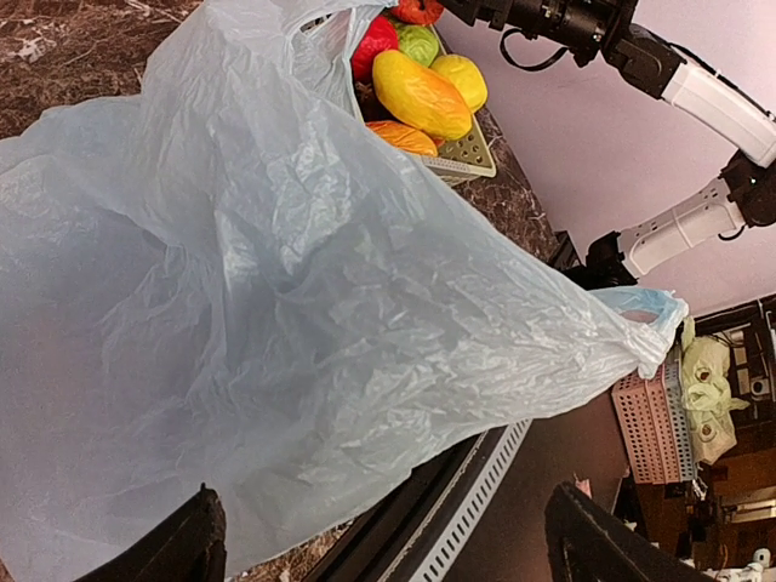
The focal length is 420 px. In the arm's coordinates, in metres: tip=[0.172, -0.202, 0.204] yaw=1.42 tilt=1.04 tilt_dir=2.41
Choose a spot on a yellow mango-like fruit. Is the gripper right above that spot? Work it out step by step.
Yellow mango-like fruit: pixel (416, 93)
Spot straight below the gripper: (181, 468)
Offset right in the picture ≈ 0.116 m
Offset up in the picture ≈ 0.297 m
Picture right, in the arm's axes = (cos(yaw), sin(yaw)) = (cos(1.42), sin(1.42)) = (0.150, 0.989)
Picture up, in the arm's axes = (-sin(yaw), cos(yaw)) = (-0.989, 0.150)
Move = offset right × picture right + offset up × picture up = 0.116 × (0.150, 0.989) + 0.297 × (-0.989, 0.150) = (-0.276, 0.159) m
New position = tip + move = (0.172, -0.202) + (-0.276, 0.159) = (-0.104, -0.043) m
Distance to move = √((-0.276)² + 0.159²) = 0.319 m
Lined up (within 0.02 m)? 0.319 ≥ 0.02, so no
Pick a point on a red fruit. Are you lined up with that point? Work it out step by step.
Red fruit: pixel (381, 36)
Spot straight below the gripper: (181, 468)
Offset right in the picture ≈ 0.077 m
Offset up in the picture ≈ 0.353 m
Picture right, in the arm's axes = (cos(yaw), sin(yaw)) = (cos(1.42), sin(1.42)) = (0.150, 0.989)
Picture up, in the arm's axes = (-sin(yaw), cos(yaw)) = (-0.989, 0.150)
Move = offset right × picture right + offset up × picture up = 0.077 × (0.150, 0.989) + 0.353 × (-0.989, 0.150) = (-0.338, 0.129) m
New position = tip + move = (0.172, -0.202) + (-0.338, 0.129) = (-0.166, -0.073) m
Distance to move = √((-0.338)² + 0.129²) = 0.362 m
Lined up (within 0.02 m)? 0.362 ≥ 0.02, so no
